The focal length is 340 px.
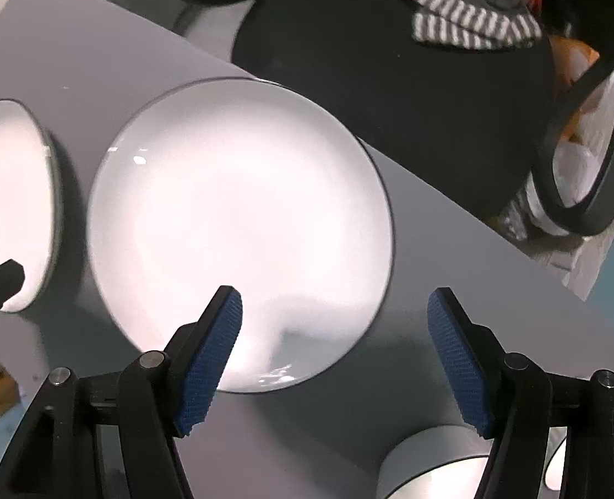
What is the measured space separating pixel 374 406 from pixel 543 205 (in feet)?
1.065

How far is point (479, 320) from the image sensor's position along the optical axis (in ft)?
0.695

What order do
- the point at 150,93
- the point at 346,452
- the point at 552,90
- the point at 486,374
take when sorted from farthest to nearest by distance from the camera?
the point at 552,90 → the point at 346,452 → the point at 150,93 → the point at 486,374

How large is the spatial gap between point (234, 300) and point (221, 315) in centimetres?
1.3

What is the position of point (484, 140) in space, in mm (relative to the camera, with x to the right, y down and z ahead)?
(243, -145, 403)

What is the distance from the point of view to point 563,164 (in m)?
0.521

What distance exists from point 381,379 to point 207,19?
101.4 centimetres

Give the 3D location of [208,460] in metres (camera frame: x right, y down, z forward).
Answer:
(-0.087, 0.182, 0.244)

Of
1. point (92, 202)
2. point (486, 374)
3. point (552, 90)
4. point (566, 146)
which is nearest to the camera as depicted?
point (486, 374)

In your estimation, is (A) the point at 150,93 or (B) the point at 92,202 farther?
(A) the point at 150,93

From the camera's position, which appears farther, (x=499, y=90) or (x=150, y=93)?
(x=499, y=90)

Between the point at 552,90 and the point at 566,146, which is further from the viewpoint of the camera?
the point at 566,146

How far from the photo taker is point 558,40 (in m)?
0.477

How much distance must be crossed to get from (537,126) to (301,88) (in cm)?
34.8

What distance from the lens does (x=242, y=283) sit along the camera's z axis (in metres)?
0.206

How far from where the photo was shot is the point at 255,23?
0.389 meters

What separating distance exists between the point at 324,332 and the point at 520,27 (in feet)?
1.598

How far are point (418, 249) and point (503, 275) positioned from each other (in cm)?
6.7

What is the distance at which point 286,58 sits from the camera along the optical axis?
39.7 cm

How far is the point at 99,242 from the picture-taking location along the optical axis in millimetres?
175

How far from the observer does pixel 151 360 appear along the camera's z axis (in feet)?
0.261

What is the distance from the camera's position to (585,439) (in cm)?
5.4

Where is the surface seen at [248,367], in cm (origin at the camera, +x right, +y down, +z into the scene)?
(-3.6, 7.2, 19.7)
